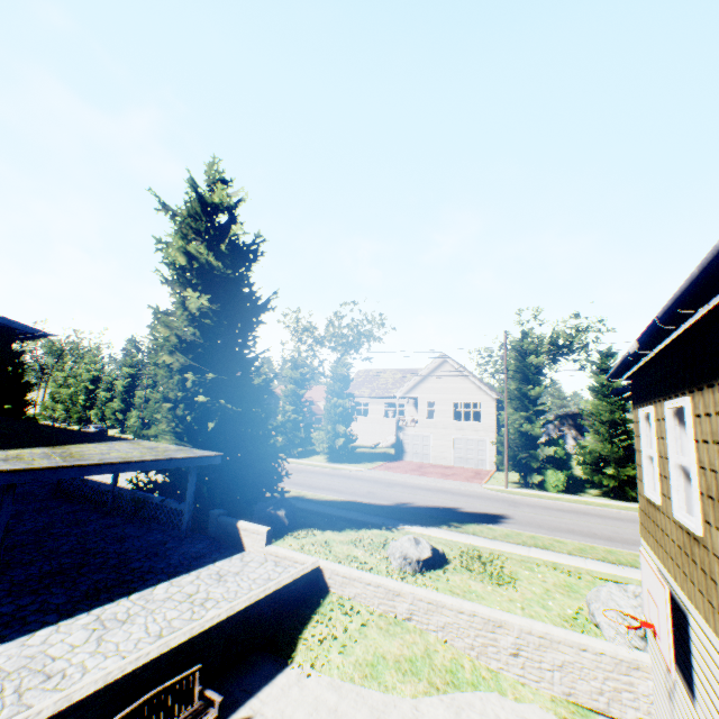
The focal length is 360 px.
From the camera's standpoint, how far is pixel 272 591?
8875 millimetres

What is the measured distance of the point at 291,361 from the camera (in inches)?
1586

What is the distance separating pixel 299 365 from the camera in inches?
1610

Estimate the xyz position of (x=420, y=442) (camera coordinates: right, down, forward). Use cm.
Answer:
(638, 860, 3744)

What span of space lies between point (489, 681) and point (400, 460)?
3034 centimetres

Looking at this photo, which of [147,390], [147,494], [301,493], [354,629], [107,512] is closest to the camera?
[354,629]

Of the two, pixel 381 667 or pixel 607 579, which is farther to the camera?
pixel 607 579

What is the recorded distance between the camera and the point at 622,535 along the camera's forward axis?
1642 centimetres

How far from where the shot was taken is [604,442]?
26.0 metres

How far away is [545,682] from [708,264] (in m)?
9.22

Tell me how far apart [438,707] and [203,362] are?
12.9 metres

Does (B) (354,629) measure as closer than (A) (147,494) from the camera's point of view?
Yes

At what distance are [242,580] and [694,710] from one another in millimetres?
9359

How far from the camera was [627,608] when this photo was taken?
8.84 meters

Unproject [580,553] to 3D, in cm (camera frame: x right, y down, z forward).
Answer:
(822, 721, 1338)

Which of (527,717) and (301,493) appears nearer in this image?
(527,717)

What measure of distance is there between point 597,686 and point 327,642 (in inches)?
225

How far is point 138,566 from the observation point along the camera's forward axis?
10.4 meters

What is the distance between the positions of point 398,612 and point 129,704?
19.5ft

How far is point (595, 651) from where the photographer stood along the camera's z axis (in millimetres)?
7344

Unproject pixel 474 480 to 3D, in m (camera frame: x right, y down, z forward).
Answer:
(9.51, 9.98, 29.70)

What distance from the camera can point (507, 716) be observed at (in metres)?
7.05

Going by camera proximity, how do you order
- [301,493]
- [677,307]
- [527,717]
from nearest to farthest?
[677,307], [527,717], [301,493]
